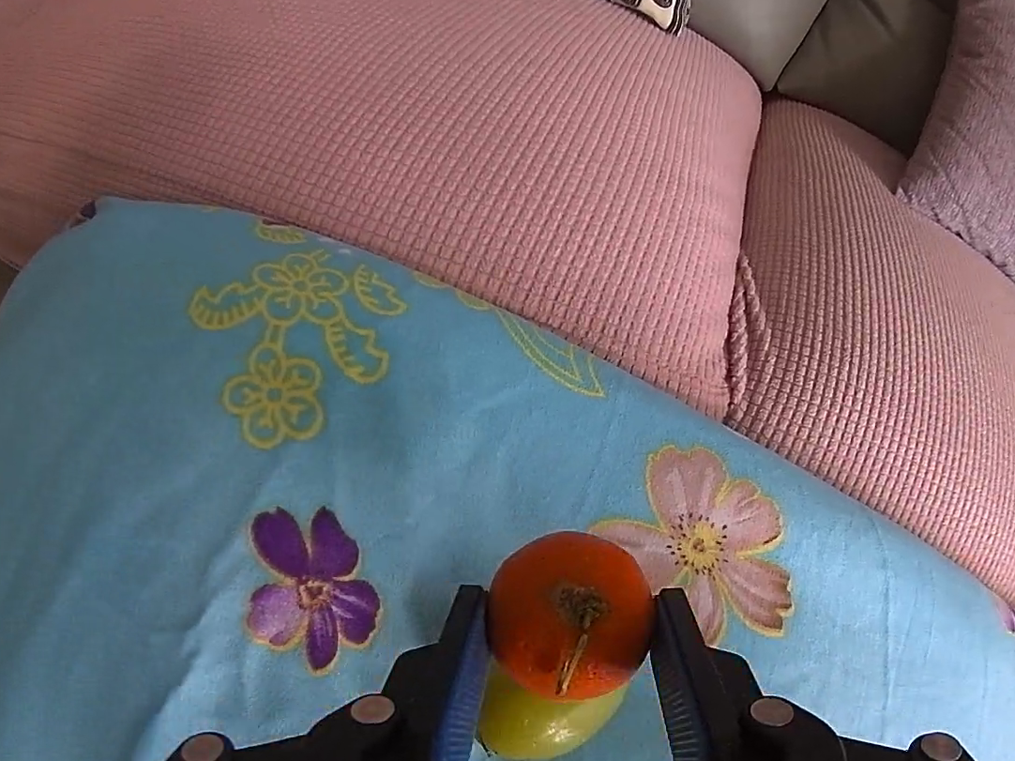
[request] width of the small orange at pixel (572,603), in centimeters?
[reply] roughly 3.1 centimetres
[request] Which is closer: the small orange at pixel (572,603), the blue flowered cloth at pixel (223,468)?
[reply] the small orange
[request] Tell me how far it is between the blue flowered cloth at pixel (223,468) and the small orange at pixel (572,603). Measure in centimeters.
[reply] roughly 12.7 centimetres
